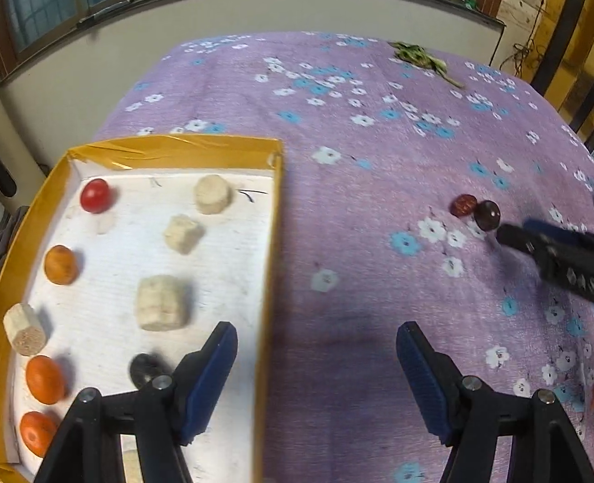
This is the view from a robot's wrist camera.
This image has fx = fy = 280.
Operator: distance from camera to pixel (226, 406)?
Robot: 14.3 cm
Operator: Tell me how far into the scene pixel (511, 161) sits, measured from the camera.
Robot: 27.1 cm
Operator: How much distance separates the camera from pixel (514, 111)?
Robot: 35.7 cm
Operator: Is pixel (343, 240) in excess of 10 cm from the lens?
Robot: yes
